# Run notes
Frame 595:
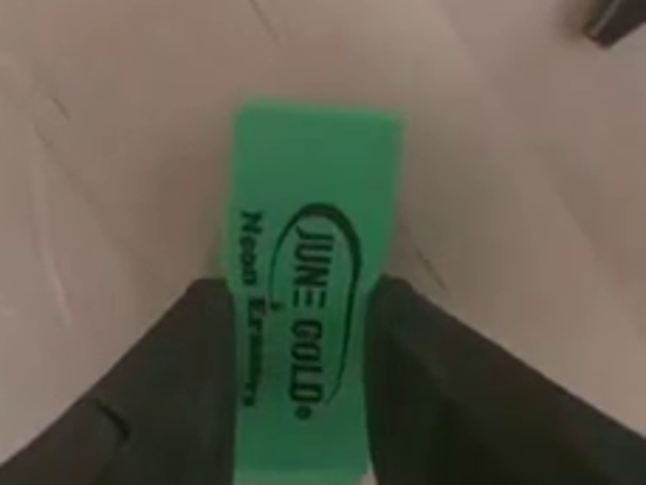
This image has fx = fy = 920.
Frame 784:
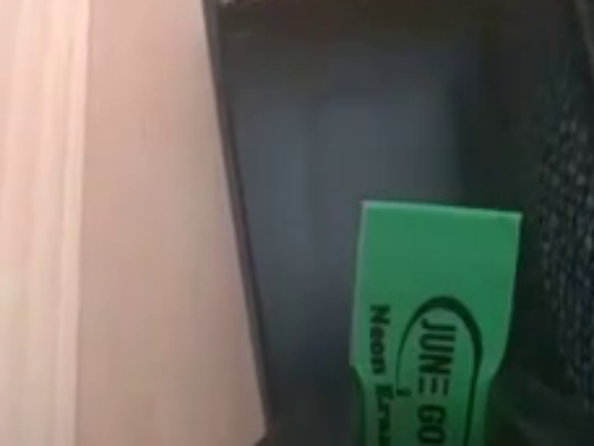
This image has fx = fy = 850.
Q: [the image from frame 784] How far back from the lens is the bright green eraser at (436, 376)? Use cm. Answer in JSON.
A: {"estimate_cm": 9.7}
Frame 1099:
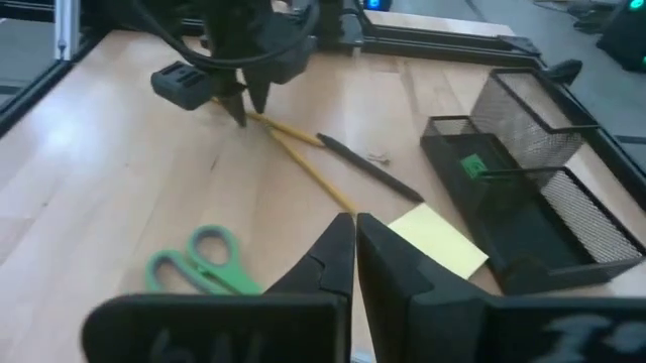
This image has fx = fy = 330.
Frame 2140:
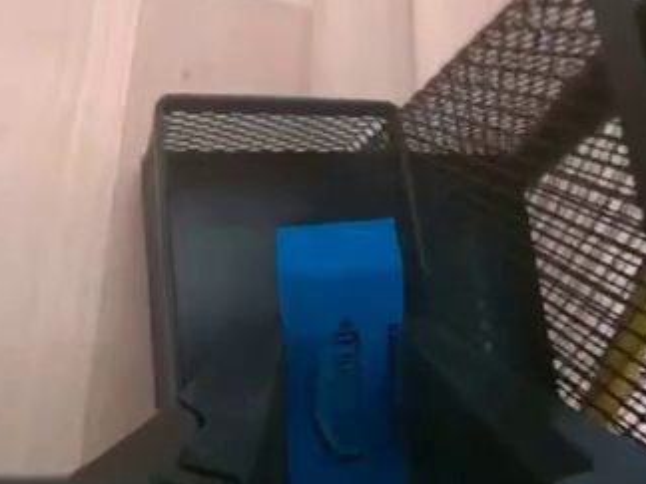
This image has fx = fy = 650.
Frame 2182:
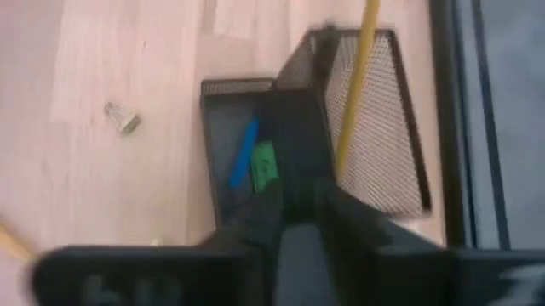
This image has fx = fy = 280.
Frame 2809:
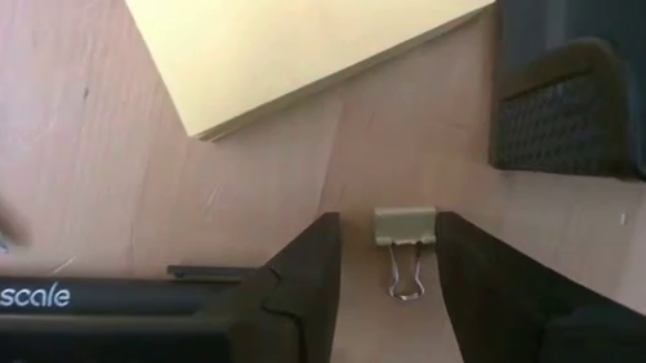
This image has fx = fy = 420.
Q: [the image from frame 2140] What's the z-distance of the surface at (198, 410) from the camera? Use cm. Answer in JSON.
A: {"estimate_cm": 7.0}
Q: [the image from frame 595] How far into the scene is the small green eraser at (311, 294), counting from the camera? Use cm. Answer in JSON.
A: {"estimate_cm": 10.5}
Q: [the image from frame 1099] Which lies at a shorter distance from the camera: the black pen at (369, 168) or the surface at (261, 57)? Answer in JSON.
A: {"estimate": "surface at (261, 57)"}
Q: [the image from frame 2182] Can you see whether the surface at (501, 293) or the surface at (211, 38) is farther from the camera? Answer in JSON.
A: {"estimate": "surface at (211, 38)"}
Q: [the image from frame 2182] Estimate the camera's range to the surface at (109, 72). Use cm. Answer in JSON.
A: {"estimate_cm": 20.3}
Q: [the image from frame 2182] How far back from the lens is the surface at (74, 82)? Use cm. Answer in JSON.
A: {"estimate_cm": 19.6}
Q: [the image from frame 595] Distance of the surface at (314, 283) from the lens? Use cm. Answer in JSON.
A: {"estimate_cm": 10.5}
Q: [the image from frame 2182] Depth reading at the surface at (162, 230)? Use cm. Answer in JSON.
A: {"estimate_cm": 19.8}
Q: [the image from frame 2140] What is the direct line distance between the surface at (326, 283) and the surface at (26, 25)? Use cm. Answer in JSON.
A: {"estimate_cm": 11.3}
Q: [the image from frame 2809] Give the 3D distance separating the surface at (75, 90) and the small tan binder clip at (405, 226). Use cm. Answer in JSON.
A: {"estimate_cm": 9.3}
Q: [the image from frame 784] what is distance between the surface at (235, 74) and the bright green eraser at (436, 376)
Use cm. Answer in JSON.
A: {"estimate_cm": 7.8}
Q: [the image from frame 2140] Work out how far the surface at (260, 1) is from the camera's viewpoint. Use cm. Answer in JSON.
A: {"estimate_cm": 18.2}
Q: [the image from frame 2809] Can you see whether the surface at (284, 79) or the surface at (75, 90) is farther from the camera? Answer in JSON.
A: {"estimate": "surface at (75, 90)"}
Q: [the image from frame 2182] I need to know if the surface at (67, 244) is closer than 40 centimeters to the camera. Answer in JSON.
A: {"estimate": true}
